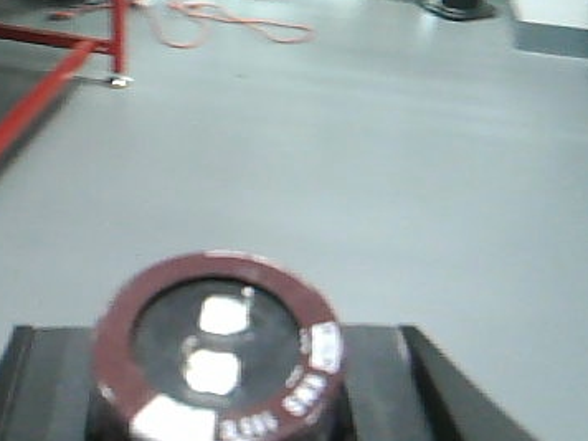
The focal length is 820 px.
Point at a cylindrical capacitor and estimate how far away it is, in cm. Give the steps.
Location: (217, 347)
Edges: (99, 419), (334, 419)
Size in the image = 334 - 99 = 235 px
Actual size ≈ 2.7 cm
Depth = focal length × actual size / size in the image = 820 × 2.7 / 235 = 9.4 cm
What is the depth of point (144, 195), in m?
2.093
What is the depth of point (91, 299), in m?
1.737
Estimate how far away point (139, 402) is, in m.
0.093
